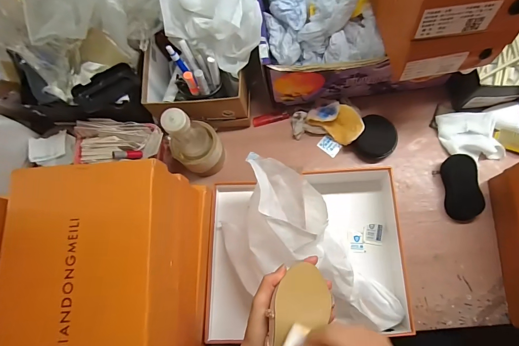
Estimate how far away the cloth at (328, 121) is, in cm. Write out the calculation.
Edge pixels: (291, 117), (364, 127)
Real size ≈ 15.3 cm
Size in the image = sqrt((364 - 291)^2 + (127 - 117)^2) = 74 px
Focal length ≈ 300 px
Depth = focal length * real size / size in the image = 300 * 15.3 / 74 = 62.0 cm
